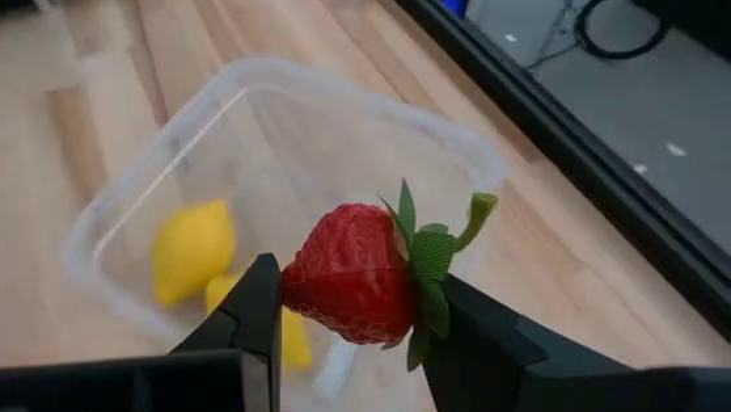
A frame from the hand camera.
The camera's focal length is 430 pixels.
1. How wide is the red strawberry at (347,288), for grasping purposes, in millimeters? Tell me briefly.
A gripper closing on the red strawberry at (347,288) needs an opening of about 29 mm.
